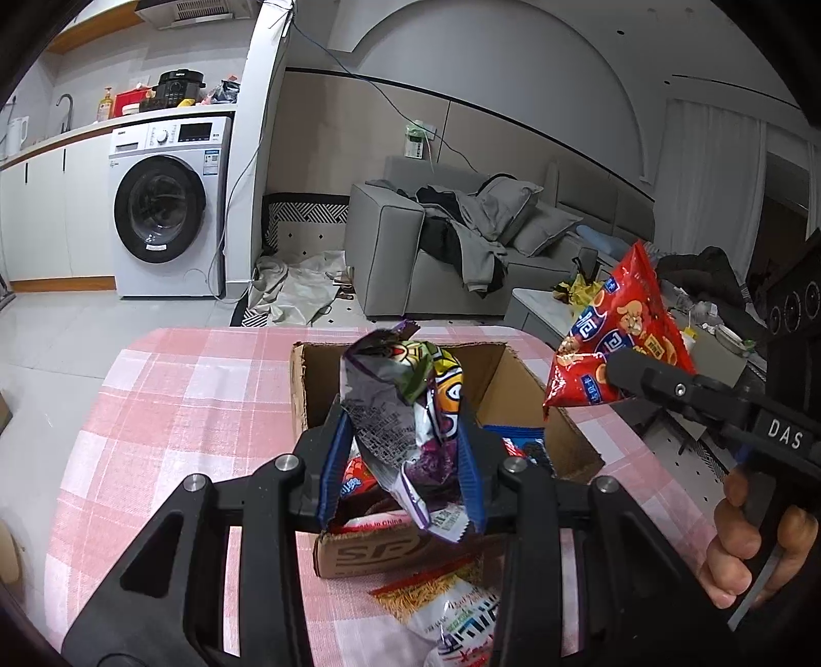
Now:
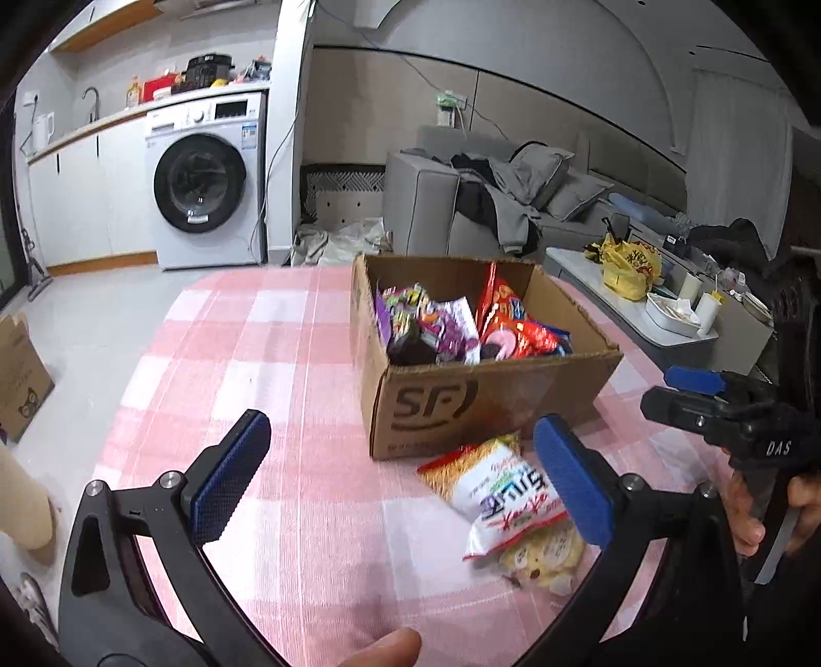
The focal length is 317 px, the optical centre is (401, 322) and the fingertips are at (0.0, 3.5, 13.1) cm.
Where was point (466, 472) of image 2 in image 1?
[422, 606]
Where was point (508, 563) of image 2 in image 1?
out of view
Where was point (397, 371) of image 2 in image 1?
[334, 538]
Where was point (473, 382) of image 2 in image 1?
[426, 535]
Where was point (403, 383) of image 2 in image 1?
[343, 545]
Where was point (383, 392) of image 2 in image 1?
[320, 549]
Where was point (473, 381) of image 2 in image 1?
[427, 535]
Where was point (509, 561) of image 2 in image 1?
out of view
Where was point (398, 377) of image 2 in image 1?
[336, 542]
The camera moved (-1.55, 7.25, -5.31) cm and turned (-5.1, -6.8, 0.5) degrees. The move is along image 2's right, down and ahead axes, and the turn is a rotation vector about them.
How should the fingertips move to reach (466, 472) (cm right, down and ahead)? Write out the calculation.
Same point in image 1: (422, 606)
Lens distortion: too large to triangulate
Depth ≈ 22.3 cm
Right of the camera ≈ 5.1 cm
Down from the camera ≈ 11.7 cm
From the fingertips = (right, down, depth) − fingertips = (5.1, 11.7, 22.3) − (0.0, 3.5, 13.1) = (5.1, 8.2, 9.2) cm
If I closed now, would that point be between the fingertips? no
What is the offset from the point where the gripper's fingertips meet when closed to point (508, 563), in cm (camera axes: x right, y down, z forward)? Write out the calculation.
Same point in image 1: out of view, so can't triangulate
Depth ≈ 18.9 cm
Right of the camera ≈ 8.6 cm
Down from the camera ≈ 19.5 cm
From the fingertips = (right, down, depth) − fingertips = (8.6, 19.5, 18.9) − (0.0, 3.5, 13.1) = (8.6, 16.0, 5.8) cm
If I closed now, would that point be between the fingertips? no
